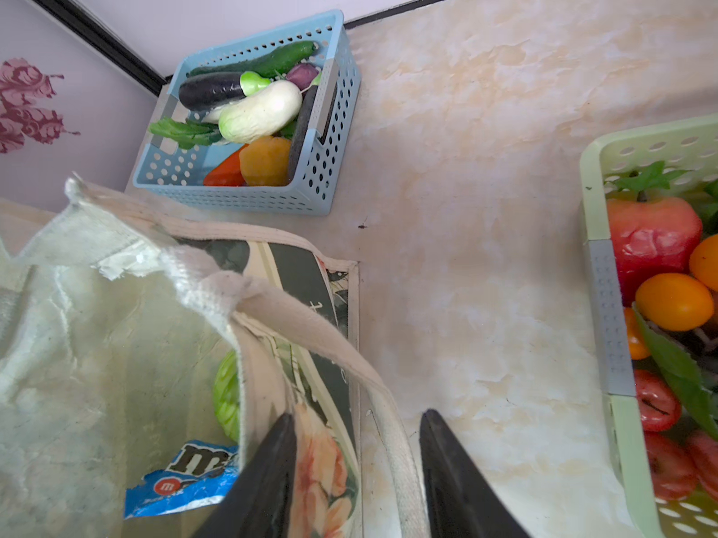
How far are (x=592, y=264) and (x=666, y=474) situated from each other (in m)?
0.120

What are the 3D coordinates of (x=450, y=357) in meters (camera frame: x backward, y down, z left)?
(-0.273, 0.074, -0.081)

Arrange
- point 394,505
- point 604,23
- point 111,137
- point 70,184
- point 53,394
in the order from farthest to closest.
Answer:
point 111,137 > point 604,23 > point 394,505 > point 53,394 > point 70,184

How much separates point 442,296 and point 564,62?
24.9cm

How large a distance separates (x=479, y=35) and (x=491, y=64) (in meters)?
0.046

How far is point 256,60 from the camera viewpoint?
0.400 metres

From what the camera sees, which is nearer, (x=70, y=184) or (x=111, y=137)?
(x=70, y=184)

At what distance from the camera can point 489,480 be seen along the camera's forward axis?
0.242 m

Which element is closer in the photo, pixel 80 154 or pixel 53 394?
pixel 53 394

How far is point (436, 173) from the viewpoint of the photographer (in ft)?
1.054

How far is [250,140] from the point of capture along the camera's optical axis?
388 mm

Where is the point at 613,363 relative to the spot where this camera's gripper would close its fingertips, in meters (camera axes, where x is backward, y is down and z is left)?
(-0.065, 0.000, -0.135)

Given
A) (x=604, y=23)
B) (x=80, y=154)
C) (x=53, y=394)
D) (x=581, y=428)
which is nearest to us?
(x=53, y=394)

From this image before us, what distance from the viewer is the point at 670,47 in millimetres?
258

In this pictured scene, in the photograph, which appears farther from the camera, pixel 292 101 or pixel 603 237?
pixel 292 101

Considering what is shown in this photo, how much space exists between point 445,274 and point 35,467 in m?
0.315

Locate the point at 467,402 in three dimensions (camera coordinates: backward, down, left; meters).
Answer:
(-0.260, 0.105, -0.091)

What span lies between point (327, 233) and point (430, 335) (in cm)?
16.1

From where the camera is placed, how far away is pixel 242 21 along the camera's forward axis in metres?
0.502

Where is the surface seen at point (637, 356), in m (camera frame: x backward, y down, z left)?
(-0.202, 0.054, -0.183)

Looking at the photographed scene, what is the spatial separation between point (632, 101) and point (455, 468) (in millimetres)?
341

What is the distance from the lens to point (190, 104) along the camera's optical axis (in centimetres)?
43.7

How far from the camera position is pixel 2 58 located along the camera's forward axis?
18.60 inches

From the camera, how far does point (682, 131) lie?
0.172 meters

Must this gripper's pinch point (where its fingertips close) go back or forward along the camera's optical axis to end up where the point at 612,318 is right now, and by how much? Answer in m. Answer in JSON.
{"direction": "forward", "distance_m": 0.069}

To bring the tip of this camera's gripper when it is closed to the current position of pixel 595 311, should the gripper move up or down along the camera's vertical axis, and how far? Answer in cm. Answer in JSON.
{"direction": "up", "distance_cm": 2.4}

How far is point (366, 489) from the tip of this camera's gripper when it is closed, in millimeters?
225
